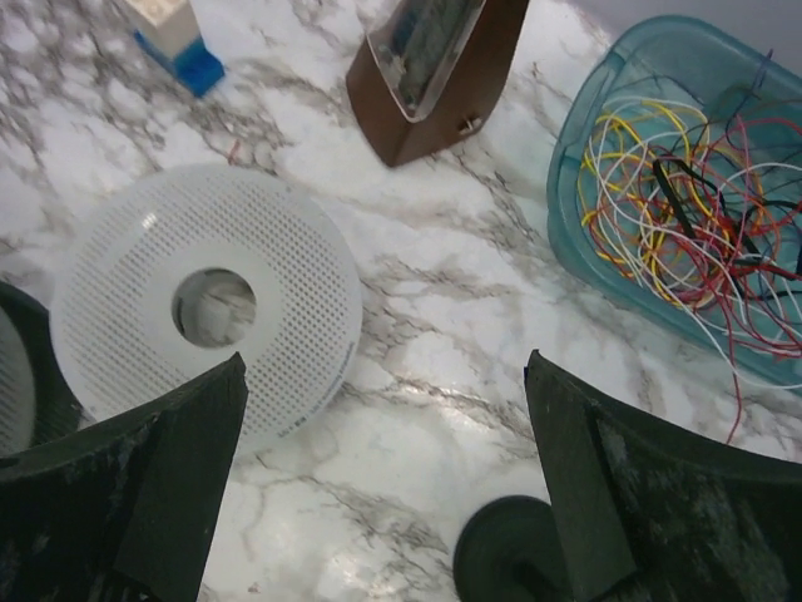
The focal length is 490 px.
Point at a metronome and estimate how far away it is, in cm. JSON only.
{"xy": [430, 69], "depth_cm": 33.6}
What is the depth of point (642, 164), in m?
0.454
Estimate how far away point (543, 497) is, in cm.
42.0
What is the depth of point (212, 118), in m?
0.408
